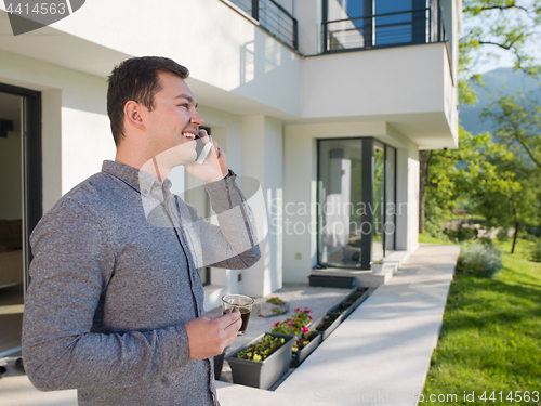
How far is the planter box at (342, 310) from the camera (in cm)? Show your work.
Edge pixels: (328, 312), (354, 309)
Real size ≈ 32.4 cm
Size in pixels = √((354 − 328)² + (312 − 309)²) = 26 px
Focal length ≈ 430 px
Distance from the camera = focal length × real size ÷ size in pixels = 430 × 32.4 ÷ 26 = 535.8 cm
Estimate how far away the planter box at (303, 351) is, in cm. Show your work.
Edge pixels: (320, 334), (290, 365)
Real size ≈ 38.2 cm
Size in pixels = √((320 − 290)² + (365 − 334)²) = 43 px
Distance from the camera = focal length × real size ÷ size in pixels = 430 × 38.2 ÷ 43 = 382.0 cm
